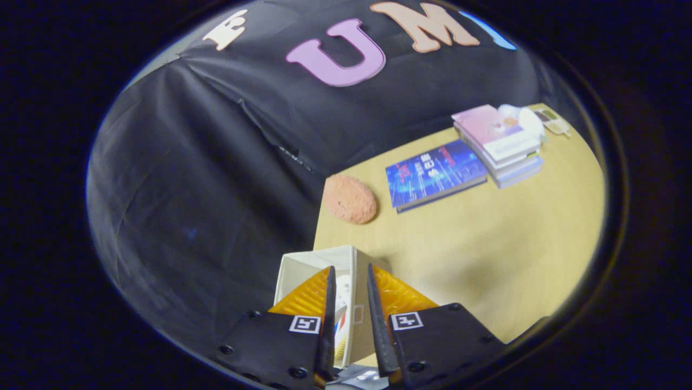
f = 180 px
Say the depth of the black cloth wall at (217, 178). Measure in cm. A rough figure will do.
Estimated at 50 centimetres.
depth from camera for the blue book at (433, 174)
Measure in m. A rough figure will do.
Maybe 0.43 metres.
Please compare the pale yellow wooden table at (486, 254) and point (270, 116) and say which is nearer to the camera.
The pale yellow wooden table at (486, 254), I think.
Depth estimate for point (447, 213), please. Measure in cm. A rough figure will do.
Roughly 38 centimetres from the viewpoint.
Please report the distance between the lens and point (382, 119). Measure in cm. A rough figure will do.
The camera is 63 centimetres from point (382, 119).
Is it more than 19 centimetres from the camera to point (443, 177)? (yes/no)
Yes
